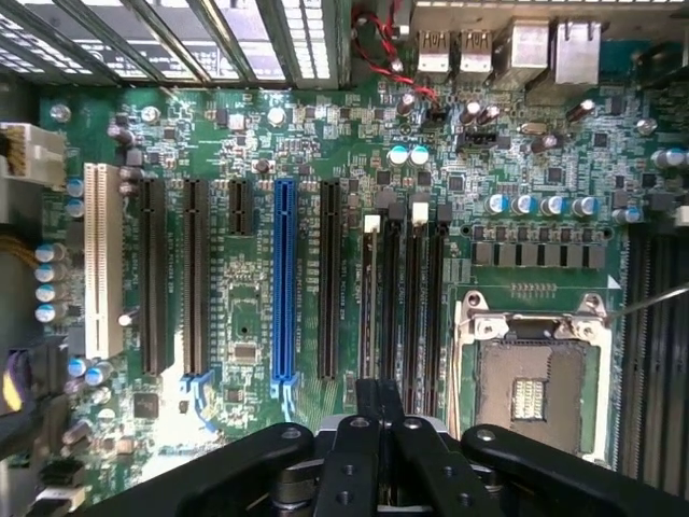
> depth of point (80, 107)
~19.4 cm
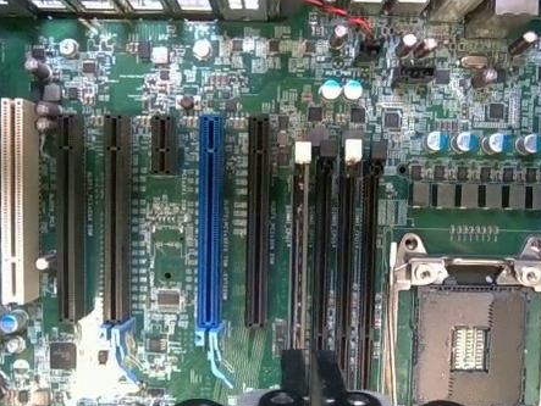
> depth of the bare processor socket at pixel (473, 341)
~21.0 cm
